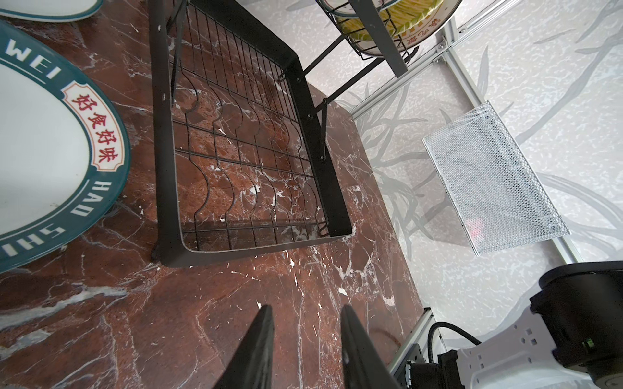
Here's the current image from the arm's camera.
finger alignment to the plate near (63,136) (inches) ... 8.6 left / 1.7 up
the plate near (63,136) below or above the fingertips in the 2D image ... above
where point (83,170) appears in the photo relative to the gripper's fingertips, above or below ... above
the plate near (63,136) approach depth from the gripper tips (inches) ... 5.2
